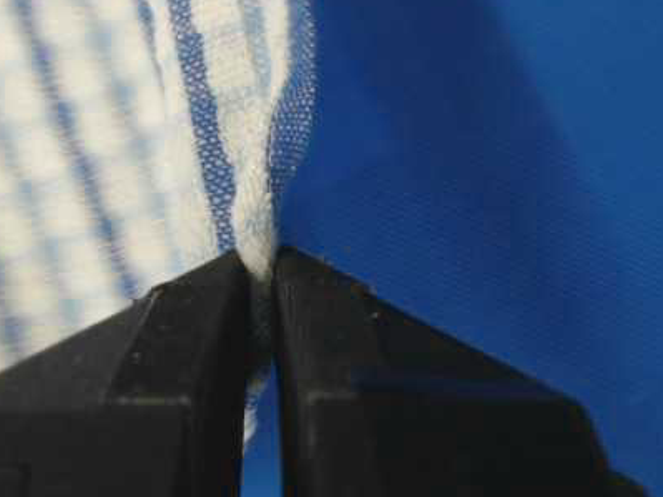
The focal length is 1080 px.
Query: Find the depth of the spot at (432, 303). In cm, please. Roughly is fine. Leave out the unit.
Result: 22
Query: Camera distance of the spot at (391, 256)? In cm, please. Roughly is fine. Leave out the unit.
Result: 22
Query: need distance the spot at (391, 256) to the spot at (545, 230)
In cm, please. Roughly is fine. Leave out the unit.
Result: 3
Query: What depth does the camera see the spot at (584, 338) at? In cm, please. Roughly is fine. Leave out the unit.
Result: 22
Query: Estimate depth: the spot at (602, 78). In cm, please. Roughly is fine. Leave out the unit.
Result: 23
